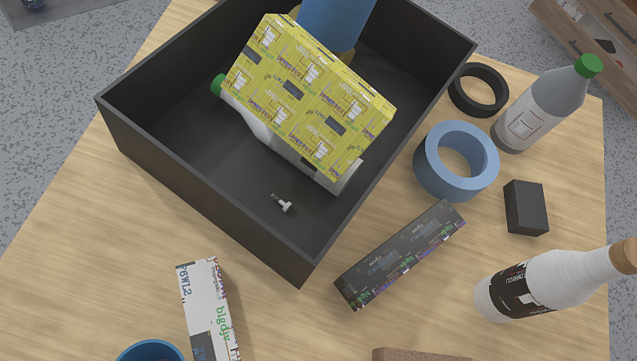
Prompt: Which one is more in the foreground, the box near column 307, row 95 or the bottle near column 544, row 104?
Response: the box

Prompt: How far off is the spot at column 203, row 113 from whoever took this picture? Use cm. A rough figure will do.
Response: 61 cm

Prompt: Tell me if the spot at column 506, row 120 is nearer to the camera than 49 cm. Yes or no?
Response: no

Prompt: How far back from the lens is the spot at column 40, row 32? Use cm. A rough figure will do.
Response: 154 cm

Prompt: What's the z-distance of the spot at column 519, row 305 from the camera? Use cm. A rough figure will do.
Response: 49 cm

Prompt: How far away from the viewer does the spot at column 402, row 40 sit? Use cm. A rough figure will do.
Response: 67 cm

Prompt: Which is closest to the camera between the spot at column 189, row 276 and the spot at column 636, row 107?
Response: the spot at column 189, row 276

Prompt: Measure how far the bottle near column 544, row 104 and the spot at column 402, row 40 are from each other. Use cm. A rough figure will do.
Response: 23 cm

